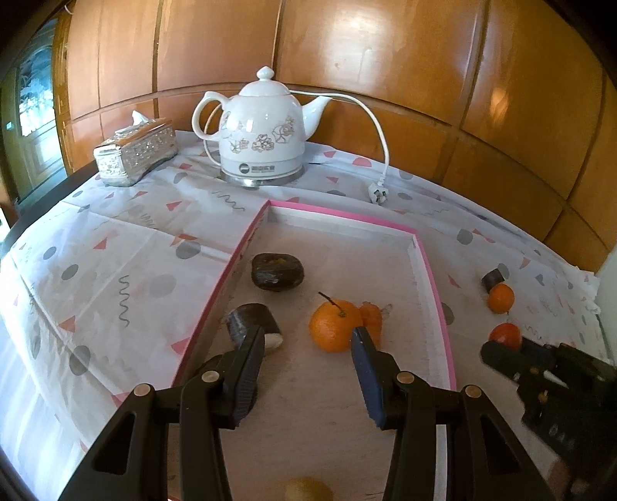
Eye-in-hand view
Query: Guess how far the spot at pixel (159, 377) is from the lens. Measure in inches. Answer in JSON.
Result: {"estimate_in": 6}
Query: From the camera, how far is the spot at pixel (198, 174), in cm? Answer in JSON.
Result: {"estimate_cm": 37}
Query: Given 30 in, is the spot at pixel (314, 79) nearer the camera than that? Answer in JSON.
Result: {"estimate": true}
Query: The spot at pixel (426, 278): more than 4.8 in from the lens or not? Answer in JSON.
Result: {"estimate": true}
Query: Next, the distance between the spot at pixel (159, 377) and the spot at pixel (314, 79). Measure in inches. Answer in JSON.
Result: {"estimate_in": 21}
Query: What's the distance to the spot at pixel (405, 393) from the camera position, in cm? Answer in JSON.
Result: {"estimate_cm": 7}
